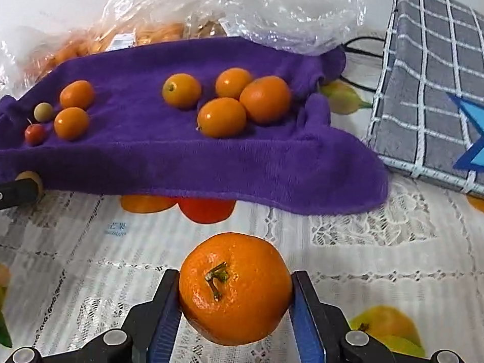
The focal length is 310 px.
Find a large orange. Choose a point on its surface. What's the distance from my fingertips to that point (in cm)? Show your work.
Where the fingertips would meet: at (238, 285), depth: about 12.9 cm
Large orange: at (234, 280), depth: about 9.8 cm
Forward = object depth - fingertip depth = 9.8 - 12.9 = -3.1 cm
Right of the fingertips: about -0.2 cm
Down from the fingertips: about -1.1 cm
Distance = sqrt(forward^2 + right^2 + down^2) = sqrt((-3.1)^2 + (-0.2)^2 + (-1.1)^2) = 3.3 cm
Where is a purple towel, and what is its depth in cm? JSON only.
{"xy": [141, 145], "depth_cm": 18.9}
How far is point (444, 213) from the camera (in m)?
0.17
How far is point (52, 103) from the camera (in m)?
0.33
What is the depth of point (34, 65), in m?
0.39
